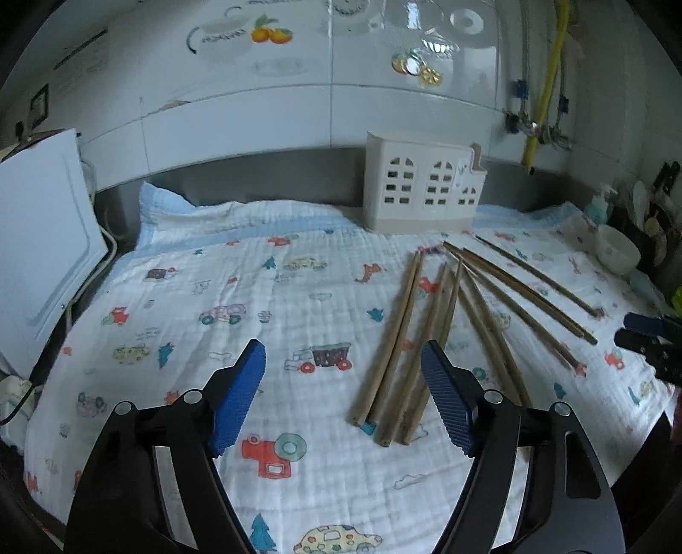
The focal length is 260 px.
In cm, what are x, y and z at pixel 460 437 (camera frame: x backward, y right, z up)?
(-6.4, 3.6, -5.0)

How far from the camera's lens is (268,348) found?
216 mm

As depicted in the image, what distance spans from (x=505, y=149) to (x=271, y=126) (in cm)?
47.7

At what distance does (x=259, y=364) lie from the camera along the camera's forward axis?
0.105 meters

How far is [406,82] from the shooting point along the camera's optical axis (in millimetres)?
346

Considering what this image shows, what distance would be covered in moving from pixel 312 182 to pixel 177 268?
24.8cm

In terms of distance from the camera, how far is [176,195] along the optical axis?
343 mm

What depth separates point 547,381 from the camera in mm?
175

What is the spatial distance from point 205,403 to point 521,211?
68.2 cm

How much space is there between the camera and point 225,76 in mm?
290

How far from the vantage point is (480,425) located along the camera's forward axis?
61 mm

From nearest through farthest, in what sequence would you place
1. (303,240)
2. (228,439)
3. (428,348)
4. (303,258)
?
1. (228,439)
2. (428,348)
3. (303,258)
4. (303,240)

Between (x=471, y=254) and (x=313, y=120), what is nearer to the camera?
(x=471, y=254)

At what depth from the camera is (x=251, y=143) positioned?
0.370 meters

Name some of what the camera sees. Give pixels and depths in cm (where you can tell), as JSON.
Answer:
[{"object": "white utensil holder", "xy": [421, 187], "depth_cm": 34.3}, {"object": "patterned white cloth", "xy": [273, 298], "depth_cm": 26.7}, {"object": "white appliance", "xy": [38, 252]}]

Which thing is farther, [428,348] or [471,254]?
[471,254]

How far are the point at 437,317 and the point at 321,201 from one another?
0.925 feet

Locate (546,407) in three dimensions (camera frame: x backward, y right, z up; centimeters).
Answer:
(-15.5, 17.6, -11.4)
